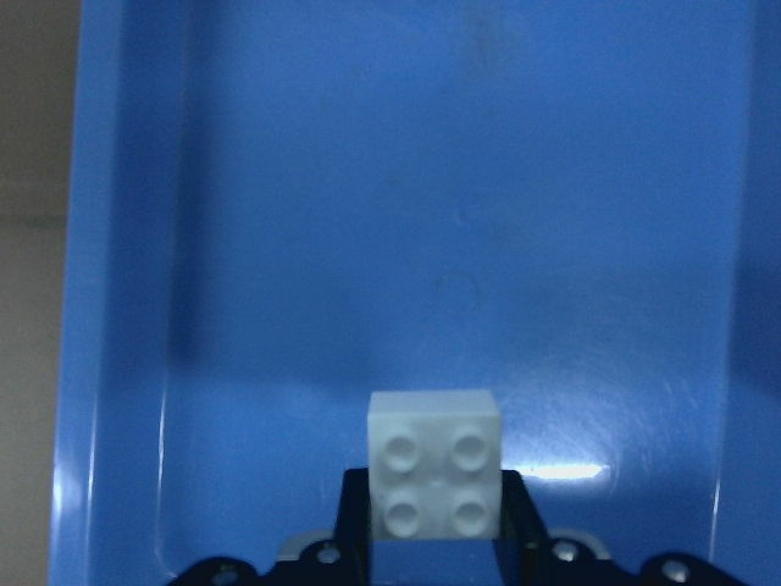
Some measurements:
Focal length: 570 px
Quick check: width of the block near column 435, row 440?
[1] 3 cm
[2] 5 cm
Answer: [1]
